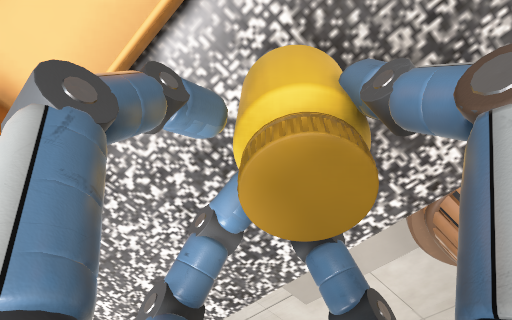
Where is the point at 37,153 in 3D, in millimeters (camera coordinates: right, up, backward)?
(-44, 1, -68)

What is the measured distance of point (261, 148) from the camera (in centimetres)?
11.3

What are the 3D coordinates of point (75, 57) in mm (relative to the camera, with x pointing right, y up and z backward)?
(-130, 74, -244)

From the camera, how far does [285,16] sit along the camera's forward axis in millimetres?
224

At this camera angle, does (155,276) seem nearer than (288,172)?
No

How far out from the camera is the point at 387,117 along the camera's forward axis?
4.59 inches

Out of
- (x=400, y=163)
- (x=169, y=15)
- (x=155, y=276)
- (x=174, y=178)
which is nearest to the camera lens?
(x=169, y=15)

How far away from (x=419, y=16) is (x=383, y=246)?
1.490m

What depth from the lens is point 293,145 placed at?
11.1cm

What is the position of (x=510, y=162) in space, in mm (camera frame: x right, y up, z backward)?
(47, 0, -62)

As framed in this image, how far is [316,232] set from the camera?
133mm

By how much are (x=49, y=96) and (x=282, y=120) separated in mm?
72

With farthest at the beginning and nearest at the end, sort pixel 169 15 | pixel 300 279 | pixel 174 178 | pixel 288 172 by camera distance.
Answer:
pixel 300 279, pixel 174 178, pixel 169 15, pixel 288 172

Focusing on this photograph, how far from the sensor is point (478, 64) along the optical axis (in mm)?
84

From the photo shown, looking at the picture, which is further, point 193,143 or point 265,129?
point 193,143

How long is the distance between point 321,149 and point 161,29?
0.173 metres

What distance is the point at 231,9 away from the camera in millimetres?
224

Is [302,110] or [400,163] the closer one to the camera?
[302,110]

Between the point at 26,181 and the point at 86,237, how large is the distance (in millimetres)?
15

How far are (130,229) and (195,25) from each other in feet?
0.696

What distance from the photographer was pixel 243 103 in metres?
0.151

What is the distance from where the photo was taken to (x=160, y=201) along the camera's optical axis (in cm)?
31.7

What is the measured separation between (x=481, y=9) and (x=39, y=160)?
255 mm
